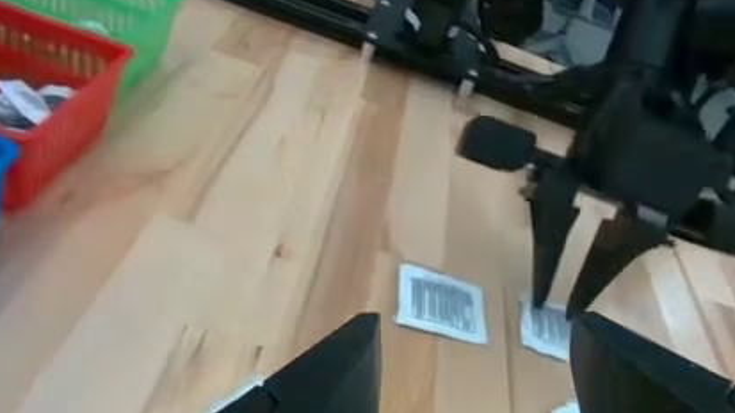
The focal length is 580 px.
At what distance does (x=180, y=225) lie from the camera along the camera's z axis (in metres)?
0.346

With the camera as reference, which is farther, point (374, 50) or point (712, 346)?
point (374, 50)

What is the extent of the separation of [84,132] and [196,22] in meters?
0.229

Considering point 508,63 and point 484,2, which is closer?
point 484,2

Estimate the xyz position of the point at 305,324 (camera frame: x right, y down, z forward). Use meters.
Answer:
(-0.033, 0.064, 0.313)

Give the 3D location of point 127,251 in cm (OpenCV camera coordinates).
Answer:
(-12.7, 2.5, 32.0)

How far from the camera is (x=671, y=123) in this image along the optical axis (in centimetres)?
27.8

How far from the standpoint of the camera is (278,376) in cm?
7.8

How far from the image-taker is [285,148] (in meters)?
0.436

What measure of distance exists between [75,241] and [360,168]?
0.656 feet

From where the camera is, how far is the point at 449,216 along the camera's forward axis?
42.8cm

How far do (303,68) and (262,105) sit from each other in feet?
0.295

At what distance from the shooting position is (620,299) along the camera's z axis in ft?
1.342

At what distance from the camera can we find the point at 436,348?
325 mm

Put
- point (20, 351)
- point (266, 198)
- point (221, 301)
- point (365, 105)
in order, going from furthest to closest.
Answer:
point (365, 105) → point (266, 198) → point (221, 301) → point (20, 351)

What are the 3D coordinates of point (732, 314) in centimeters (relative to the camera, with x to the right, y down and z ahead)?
(29.8, 8.7, 43.7)

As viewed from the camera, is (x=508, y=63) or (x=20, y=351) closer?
(x=20, y=351)

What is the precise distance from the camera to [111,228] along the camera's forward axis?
32.9 centimetres

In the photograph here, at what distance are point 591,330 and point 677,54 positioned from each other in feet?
0.849

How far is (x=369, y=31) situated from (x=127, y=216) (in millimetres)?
345

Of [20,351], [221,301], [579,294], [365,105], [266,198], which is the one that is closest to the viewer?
[20,351]

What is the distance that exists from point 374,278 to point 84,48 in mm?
221

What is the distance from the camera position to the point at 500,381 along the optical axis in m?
0.317
